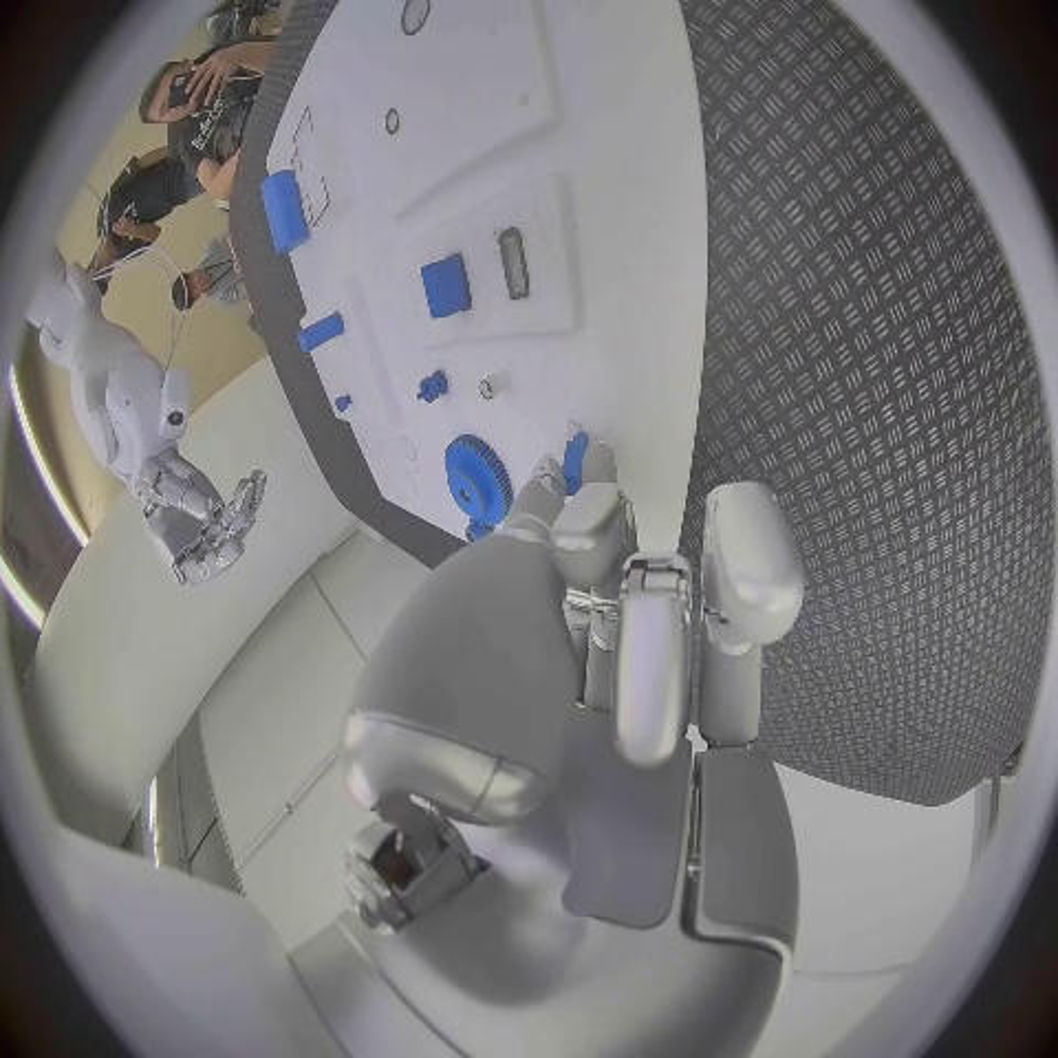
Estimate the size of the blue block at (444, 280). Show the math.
Physical size ≈ 2.2 cm
Edge pixels: (440, 260), (453, 314)
Size in pixels = √((453 - 440)² + (314 - 260)²) = 56 px
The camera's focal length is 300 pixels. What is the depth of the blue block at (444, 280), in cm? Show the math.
Depth = focal length × physical size / size in pixels = 300 × 2.2 / 56 = 11.8 cm
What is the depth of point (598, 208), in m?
0.083
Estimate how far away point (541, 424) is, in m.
0.158
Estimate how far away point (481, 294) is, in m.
0.124
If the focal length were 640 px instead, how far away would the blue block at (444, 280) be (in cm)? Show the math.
Depth = focal length × physical size / size in pixels = 640 × 2.2 / 56 = 25.1 cm
